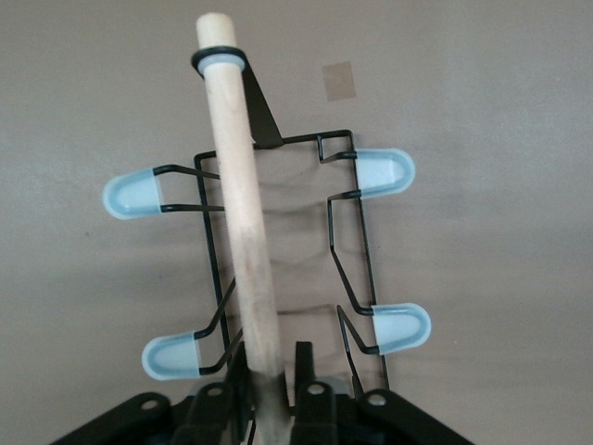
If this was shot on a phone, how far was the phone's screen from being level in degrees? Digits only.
4
